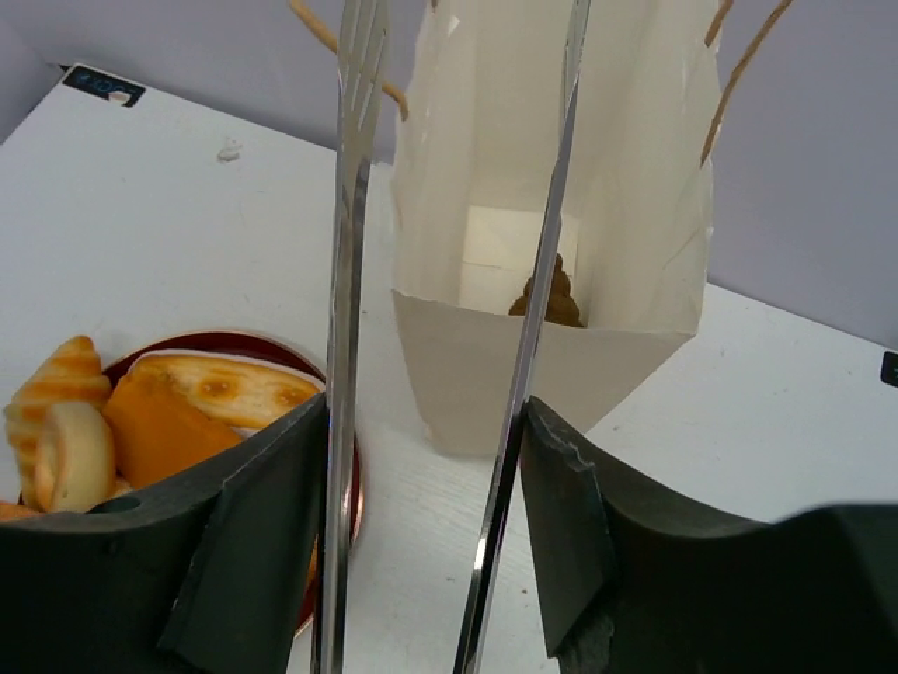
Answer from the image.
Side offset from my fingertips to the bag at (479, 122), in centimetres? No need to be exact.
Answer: It's 3 centimetres right.
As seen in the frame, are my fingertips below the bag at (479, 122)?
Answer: Yes.
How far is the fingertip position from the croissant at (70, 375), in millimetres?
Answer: 448 millimetres, roughly.
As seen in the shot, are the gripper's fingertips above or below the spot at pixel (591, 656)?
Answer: The gripper's fingertips appear above the spot at pixel (591, 656) in the shot.
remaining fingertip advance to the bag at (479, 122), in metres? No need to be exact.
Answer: 0.36 metres ahead.
